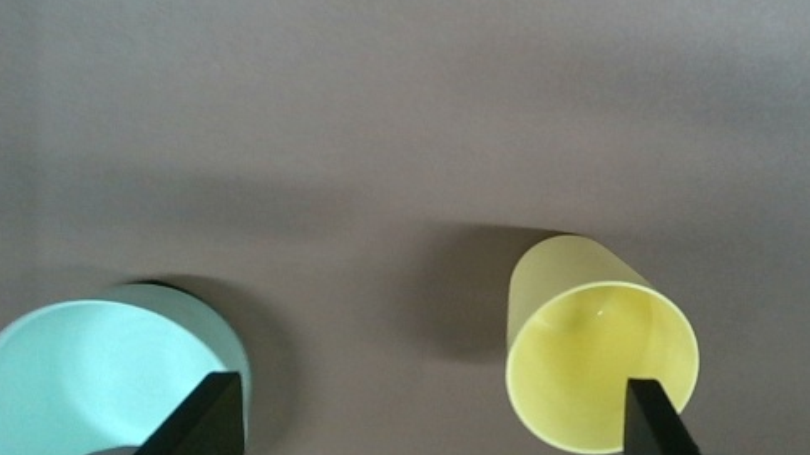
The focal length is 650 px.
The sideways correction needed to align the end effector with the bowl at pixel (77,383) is 19.4 cm left.
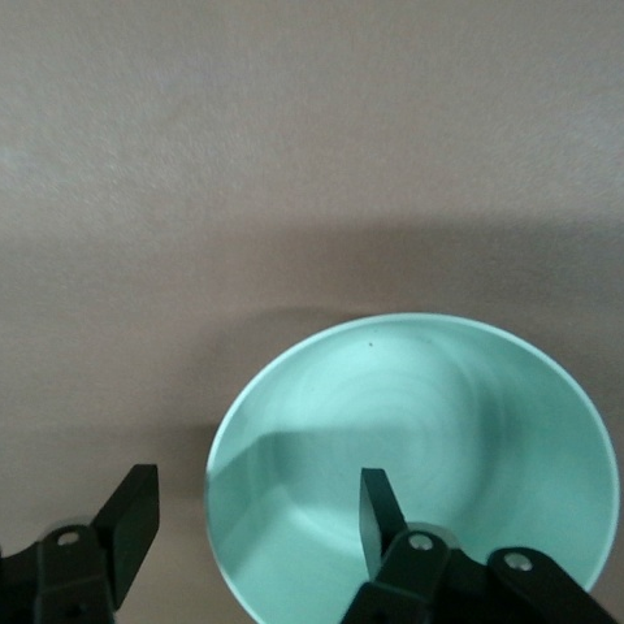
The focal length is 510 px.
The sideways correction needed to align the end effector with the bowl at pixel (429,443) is 6.2 cm right.
